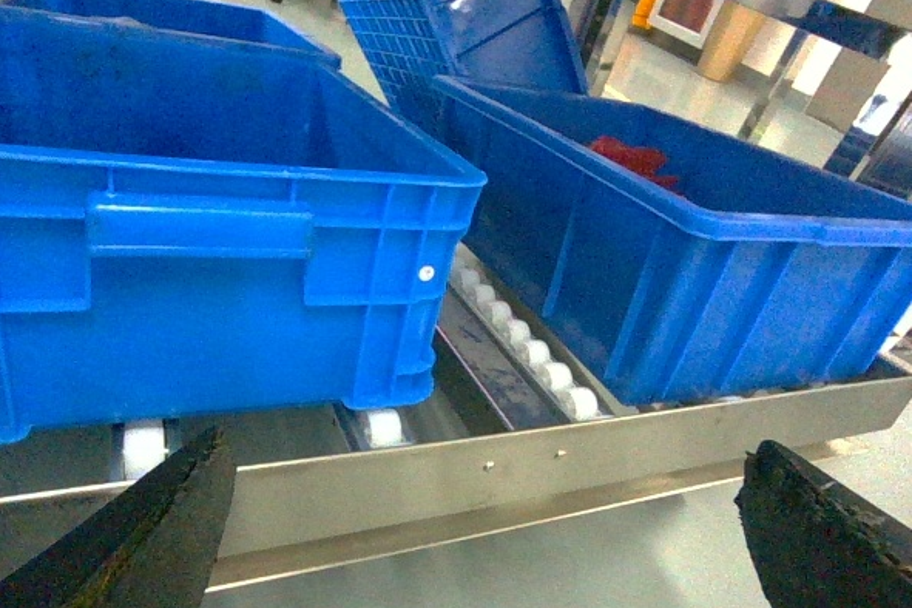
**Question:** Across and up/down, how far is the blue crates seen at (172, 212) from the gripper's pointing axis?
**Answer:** 13.3 cm to the left, 3.0 cm down

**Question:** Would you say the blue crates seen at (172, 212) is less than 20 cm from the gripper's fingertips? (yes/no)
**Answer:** no

